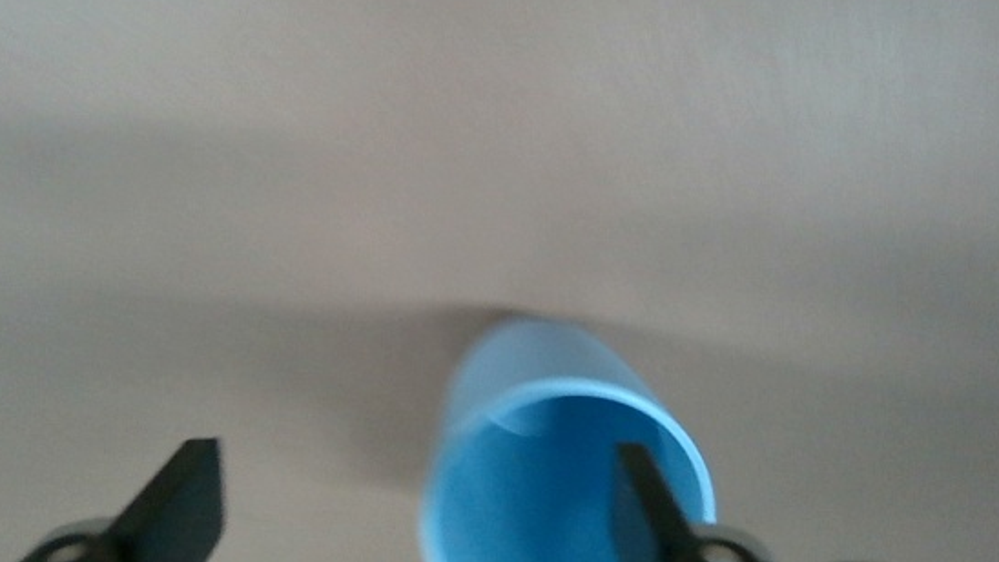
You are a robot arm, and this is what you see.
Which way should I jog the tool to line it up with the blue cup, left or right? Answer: Right, that's it.
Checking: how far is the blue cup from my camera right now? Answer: Depth: 22.4 centimeters.
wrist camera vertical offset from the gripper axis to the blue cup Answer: Should be 3.9 centimeters down.
